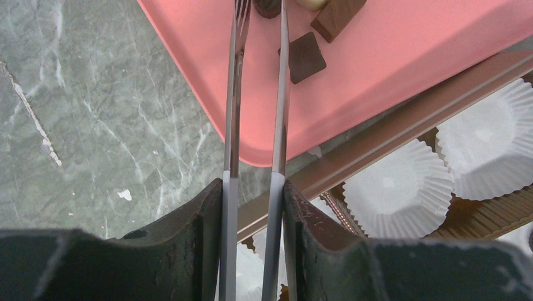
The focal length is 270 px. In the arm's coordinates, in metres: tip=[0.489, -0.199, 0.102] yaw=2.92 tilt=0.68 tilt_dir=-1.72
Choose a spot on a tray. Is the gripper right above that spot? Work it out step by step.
Tray: at (410, 42)
Where the gripper would land: (264, 153)
Gap right in the image: about 0.106 m
Gap up in the image: about 0.088 m
Image right, in the arm's axes = (cos(yaw), sin(yaw)) = (cos(2.92), sin(2.92)) = (-0.976, 0.220)
Image up, in the arm's axes = (-sin(yaw), cos(yaw)) = (-0.220, -0.976)
Move = gap right * image right + gap up * image up = 0.106 * (-0.976, 0.220) + 0.088 * (-0.220, -0.976) = (-0.123, -0.063) m
Target = tip + move = (0.489, -0.199) + (-0.123, -0.063) = (0.366, -0.262) m
Distance to move = sqrt((-0.123)^2 + (-0.063)^2) = 0.138 m
Lined up (within 0.02 m)? 0.138 >= 0.02, so no
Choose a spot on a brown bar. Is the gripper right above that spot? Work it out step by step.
Brown bar: at (339, 12)
Where the gripper would land: (264, 153)
Gap right in the image: about 0.051 m
Gap up in the image: about 0.104 m
Image right, in the arm's axes = (cos(yaw), sin(yaw)) = (cos(2.92), sin(2.92)) = (-0.976, 0.220)
Image up, in the arm's axes = (-sin(yaw), cos(yaw)) = (-0.220, -0.976)
Move = gap right * image right + gap up * image up = 0.051 * (-0.976, 0.220) + 0.104 * (-0.220, -0.976) = (-0.073, -0.090) m
Target = tip + move = (0.489, -0.199) + (-0.073, -0.090) = (0.416, -0.289) m
Distance to move = sqrt((-0.073)^2 + (-0.090)^2) = 0.116 m
Lined up (within 0.02 m)? 0.116 >= 0.02, so no
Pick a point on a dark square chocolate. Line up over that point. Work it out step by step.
Dark square chocolate: at (306, 59)
Where the gripper would land: (264, 153)
Gap right in the image: about 0.030 m
Gap up in the image: about 0.072 m
Image right, in the arm's axes = (cos(yaw), sin(yaw)) = (cos(2.92), sin(2.92)) = (-0.976, 0.220)
Image up, in the arm's axes = (-sin(yaw), cos(yaw)) = (-0.220, -0.976)
Move = gap right * image right + gap up * image up = 0.030 * (-0.976, 0.220) + 0.072 * (-0.220, -0.976) = (-0.045, -0.064) m
Target = tip + move = (0.489, -0.199) + (-0.045, -0.064) = (0.444, -0.263) m
Distance to move = sqrt((-0.045)^2 + (-0.064)^2) = 0.078 m
Lined up before the move (within 0.02 m)? 0.078 >= 0.02, so no
